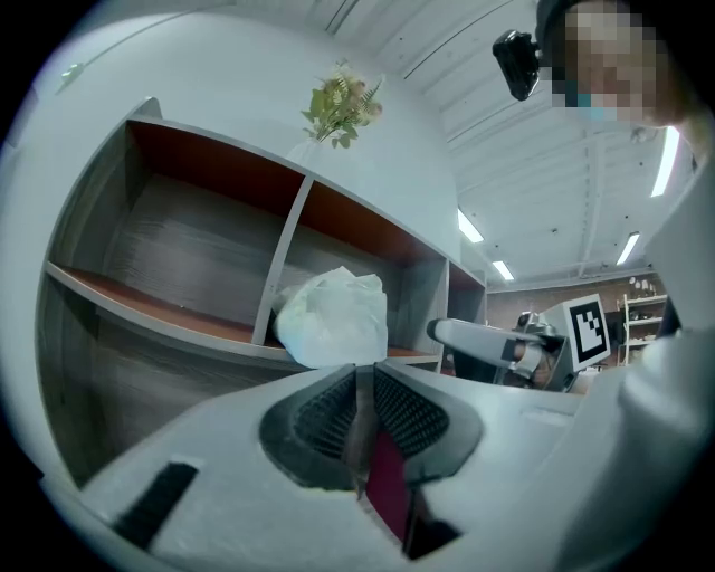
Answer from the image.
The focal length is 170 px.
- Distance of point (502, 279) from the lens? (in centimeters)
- I'd say 358.6 cm.
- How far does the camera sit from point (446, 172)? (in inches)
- Depth: 28.5 in.
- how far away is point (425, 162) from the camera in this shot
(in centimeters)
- Approximately 60.8 cm.
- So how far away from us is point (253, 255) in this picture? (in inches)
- The camera is 9.9 in from point (253, 255).
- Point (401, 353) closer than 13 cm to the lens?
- No
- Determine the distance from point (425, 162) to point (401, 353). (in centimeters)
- Roughly 75.6 cm.
